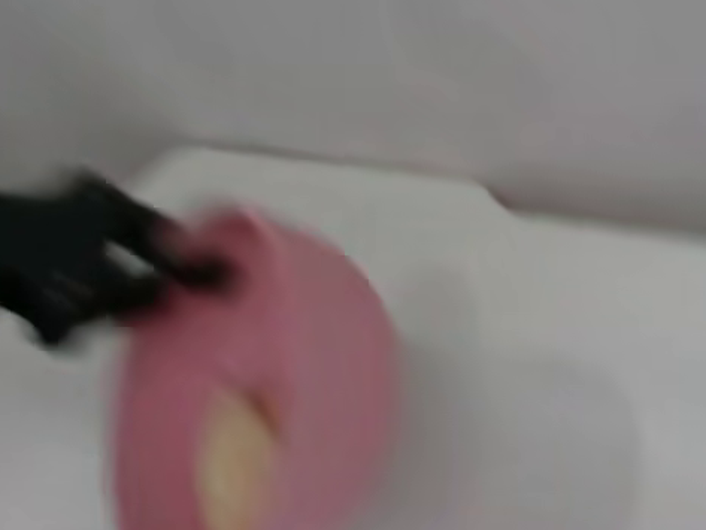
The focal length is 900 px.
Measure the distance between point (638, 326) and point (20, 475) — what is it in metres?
0.390

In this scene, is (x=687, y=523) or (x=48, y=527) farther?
(x=48, y=527)

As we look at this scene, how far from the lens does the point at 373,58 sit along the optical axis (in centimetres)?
56.0

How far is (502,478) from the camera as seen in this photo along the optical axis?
40.0 centimetres

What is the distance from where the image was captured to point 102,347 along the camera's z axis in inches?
25.28

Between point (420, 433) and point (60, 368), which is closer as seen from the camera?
point (420, 433)

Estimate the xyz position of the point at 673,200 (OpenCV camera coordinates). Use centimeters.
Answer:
(18.0, -3.6, 49.9)

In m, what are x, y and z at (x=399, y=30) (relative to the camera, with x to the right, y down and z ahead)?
(0.027, -0.137, 0.524)

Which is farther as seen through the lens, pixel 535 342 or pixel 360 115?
pixel 360 115

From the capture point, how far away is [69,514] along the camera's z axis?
534 millimetres

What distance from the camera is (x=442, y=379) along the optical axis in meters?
0.459

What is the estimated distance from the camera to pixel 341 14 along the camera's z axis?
54.2cm

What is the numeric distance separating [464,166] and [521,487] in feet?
0.835

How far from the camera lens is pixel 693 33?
0.405 m

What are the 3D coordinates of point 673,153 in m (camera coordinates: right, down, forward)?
(0.171, -0.060, 0.473)

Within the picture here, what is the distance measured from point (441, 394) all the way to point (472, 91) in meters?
0.186

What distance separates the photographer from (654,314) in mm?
422

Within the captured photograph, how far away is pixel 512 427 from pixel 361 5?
26.0 cm

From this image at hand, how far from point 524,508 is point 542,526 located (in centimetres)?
1.3

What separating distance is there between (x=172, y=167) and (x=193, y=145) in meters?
0.027

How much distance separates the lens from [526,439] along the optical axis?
1.339 ft
